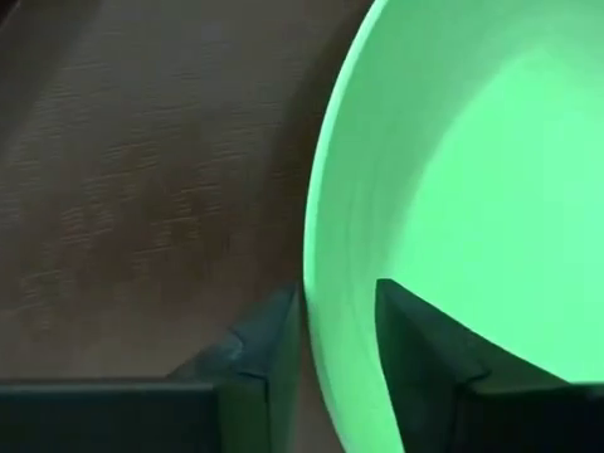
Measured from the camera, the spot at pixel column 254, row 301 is 14.4 cm away.
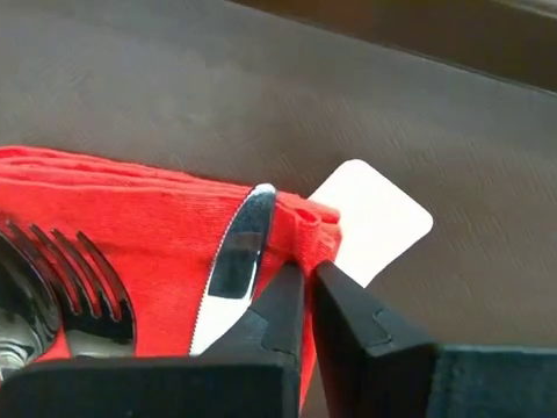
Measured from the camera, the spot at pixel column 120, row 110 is 12.5 cm away.
